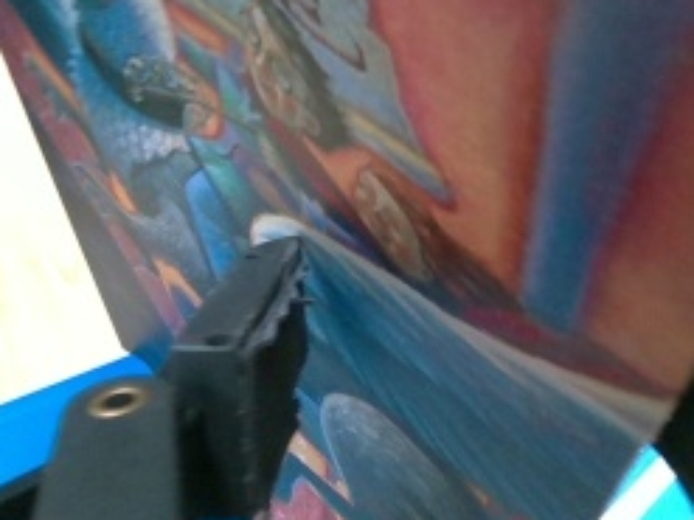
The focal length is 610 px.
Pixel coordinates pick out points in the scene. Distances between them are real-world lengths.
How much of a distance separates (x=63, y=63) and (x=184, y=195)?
0.053m

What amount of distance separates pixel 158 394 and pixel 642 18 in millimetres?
64

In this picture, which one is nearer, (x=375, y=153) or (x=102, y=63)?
(x=375, y=153)

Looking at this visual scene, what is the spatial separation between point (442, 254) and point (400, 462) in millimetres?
57

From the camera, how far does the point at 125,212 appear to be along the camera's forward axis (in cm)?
18.6

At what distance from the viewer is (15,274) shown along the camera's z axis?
305mm

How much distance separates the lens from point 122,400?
7.1 centimetres

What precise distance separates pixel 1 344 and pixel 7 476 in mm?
91

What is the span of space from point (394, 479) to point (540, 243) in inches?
3.05

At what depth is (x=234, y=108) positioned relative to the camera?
11.5 cm

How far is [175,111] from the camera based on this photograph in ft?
0.438

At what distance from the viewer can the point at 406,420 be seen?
0.393 feet

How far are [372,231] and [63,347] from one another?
0.707 ft

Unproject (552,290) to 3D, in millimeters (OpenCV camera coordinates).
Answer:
(27, 4, 78)

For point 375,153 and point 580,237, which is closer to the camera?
point 580,237

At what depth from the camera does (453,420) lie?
10.8 centimetres

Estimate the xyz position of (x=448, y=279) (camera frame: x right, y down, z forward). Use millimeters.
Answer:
(16, 3, 92)

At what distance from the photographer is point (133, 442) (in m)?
0.064

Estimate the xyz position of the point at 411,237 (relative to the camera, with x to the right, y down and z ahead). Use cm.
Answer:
(1.0, -0.4, 9.5)

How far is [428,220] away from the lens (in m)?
0.090

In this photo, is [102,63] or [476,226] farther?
[102,63]

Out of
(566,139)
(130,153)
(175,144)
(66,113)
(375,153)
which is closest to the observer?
(566,139)

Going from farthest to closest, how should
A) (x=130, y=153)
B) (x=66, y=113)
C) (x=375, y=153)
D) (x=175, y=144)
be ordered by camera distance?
(x=66, y=113)
(x=130, y=153)
(x=175, y=144)
(x=375, y=153)
